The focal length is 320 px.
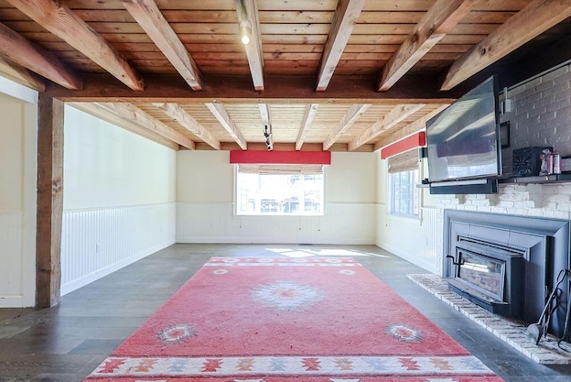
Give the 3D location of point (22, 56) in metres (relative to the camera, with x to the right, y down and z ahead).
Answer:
(-2.11, -1.08, 2.59)

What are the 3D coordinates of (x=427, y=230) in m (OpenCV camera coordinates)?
(2.27, 0.63, 5.20)

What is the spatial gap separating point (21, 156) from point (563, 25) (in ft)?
16.0

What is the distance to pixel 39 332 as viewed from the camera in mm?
2733

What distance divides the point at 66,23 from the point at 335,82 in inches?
91.4

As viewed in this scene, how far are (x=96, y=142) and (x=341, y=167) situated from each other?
5.22m

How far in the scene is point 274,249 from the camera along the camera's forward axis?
22.6 feet

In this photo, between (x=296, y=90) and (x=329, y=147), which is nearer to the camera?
(x=296, y=90)

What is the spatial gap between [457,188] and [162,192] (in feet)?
18.4

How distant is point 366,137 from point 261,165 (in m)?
2.69

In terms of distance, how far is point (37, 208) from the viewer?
10.8 ft

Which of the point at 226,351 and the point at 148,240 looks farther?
the point at 148,240

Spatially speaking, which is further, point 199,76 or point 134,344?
point 199,76

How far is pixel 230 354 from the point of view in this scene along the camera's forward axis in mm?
2371

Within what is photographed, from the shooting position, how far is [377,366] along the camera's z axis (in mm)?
2235

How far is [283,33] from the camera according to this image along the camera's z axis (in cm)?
253

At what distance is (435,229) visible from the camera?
194 inches

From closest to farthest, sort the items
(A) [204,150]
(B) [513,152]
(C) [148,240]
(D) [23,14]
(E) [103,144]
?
1. (D) [23,14]
2. (B) [513,152]
3. (E) [103,144]
4. (C) [148,240]
5. (A) [204,150]

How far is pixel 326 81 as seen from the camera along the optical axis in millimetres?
3066

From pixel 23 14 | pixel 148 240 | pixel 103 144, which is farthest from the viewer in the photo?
pixel 148 240

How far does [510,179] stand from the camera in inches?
112

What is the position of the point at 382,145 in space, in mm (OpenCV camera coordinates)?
(2121, -1006, 7157)

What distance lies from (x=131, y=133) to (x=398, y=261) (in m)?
5.13
